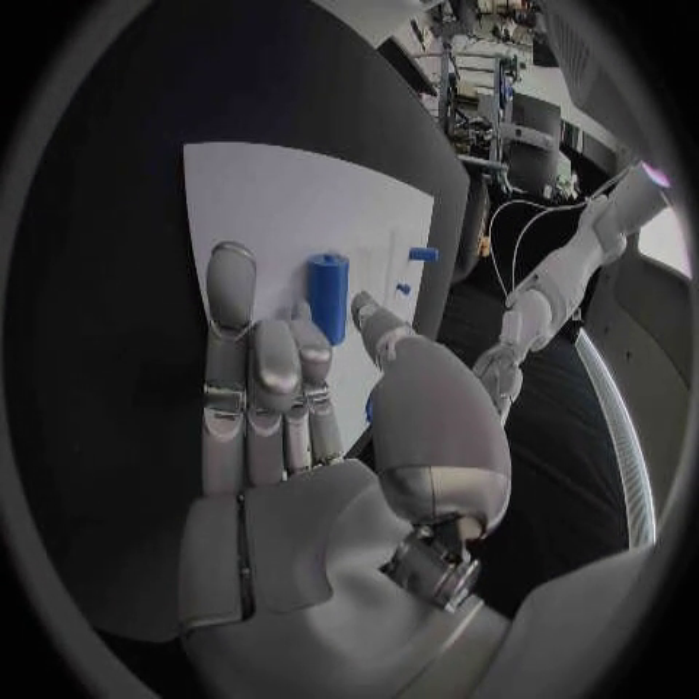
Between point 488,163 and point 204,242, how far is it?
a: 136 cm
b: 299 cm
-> a
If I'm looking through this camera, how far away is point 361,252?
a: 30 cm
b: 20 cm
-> b
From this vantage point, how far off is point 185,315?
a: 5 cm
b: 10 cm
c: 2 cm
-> b
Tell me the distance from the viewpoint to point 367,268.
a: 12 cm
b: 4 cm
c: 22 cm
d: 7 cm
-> c
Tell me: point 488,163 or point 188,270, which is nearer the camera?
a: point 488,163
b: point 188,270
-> b
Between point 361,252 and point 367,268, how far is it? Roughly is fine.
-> 2 cm
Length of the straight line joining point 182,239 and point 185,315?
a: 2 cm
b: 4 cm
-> b
